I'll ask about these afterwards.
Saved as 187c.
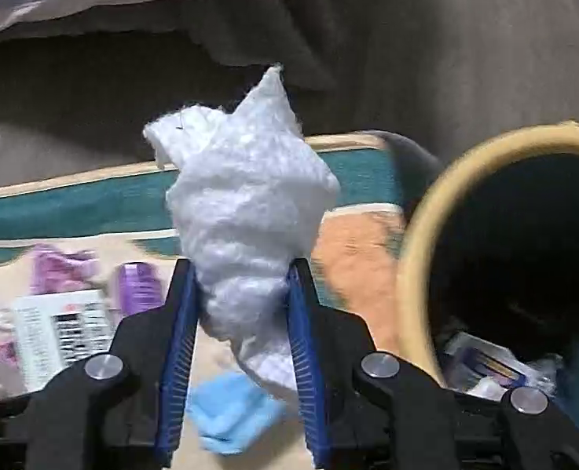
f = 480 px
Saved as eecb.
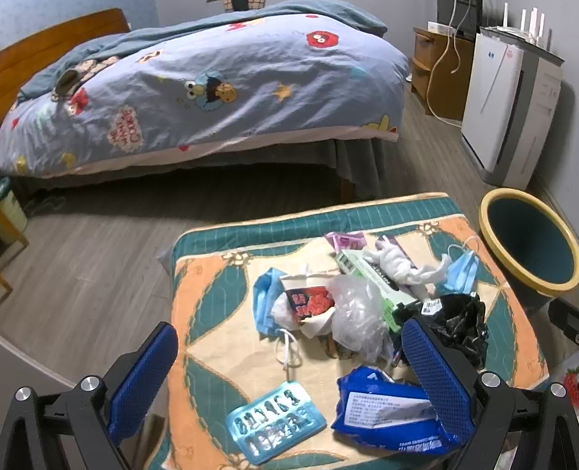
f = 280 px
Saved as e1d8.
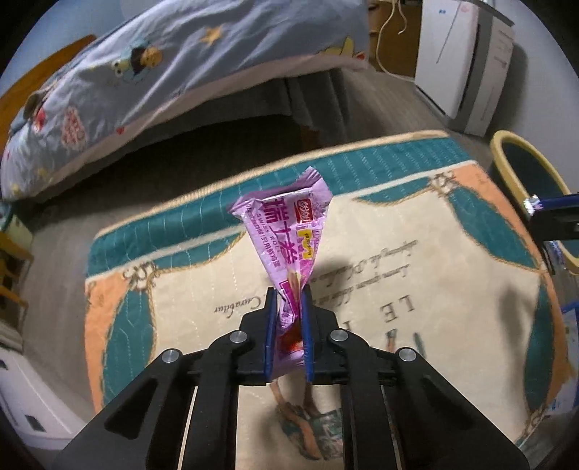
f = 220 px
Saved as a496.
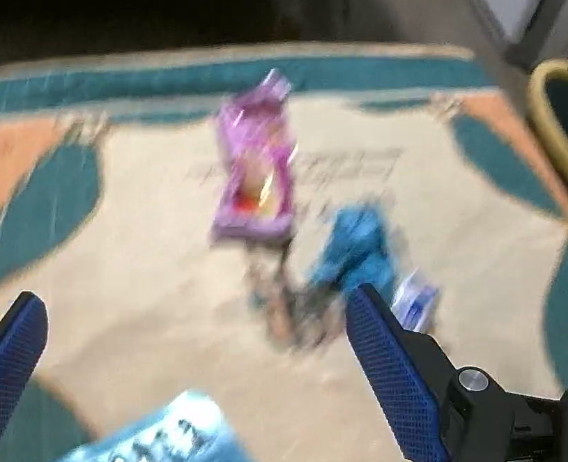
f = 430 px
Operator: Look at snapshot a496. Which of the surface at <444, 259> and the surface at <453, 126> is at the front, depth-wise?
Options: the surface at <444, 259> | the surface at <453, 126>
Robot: the surface at <444, 259>
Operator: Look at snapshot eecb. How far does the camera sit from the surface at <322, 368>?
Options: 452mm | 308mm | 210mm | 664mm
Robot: 308mm
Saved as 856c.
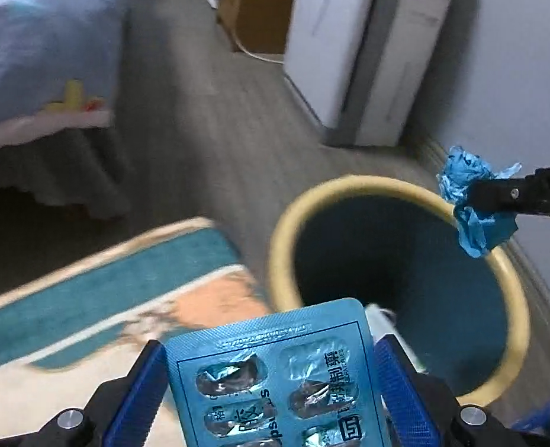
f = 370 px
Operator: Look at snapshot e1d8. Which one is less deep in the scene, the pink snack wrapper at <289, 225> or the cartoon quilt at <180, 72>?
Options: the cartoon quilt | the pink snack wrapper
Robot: the pink snack wrapper
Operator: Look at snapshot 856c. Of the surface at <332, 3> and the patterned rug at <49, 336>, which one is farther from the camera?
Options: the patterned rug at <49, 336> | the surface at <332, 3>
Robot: the surface at <332, 3>
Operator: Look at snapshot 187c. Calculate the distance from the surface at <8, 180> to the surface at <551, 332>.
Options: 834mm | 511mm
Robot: 834mm
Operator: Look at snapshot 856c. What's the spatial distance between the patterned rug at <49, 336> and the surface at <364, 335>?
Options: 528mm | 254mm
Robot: 254mm
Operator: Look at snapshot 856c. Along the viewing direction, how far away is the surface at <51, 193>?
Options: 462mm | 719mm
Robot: 462mm
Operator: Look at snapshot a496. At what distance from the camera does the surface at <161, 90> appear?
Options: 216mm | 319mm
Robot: 319mm
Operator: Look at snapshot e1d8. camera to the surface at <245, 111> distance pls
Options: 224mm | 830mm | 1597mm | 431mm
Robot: 431mm
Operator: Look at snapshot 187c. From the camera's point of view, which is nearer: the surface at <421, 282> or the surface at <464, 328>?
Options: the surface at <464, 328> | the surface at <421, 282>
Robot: the surface at <421, 282>
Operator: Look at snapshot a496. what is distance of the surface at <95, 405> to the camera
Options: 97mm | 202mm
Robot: 202mm
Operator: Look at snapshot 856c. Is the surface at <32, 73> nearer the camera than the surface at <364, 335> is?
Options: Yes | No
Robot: No
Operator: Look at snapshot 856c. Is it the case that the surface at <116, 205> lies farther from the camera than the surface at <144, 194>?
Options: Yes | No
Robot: No
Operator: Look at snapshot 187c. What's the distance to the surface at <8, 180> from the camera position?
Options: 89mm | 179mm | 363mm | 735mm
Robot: 735mm
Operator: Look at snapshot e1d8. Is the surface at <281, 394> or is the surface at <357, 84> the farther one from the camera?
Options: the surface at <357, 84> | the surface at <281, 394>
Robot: the surface at <357, 84>
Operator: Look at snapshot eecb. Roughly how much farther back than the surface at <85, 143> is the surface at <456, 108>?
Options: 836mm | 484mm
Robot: 484mm
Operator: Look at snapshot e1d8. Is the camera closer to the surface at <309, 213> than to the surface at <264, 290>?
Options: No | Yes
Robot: Yes
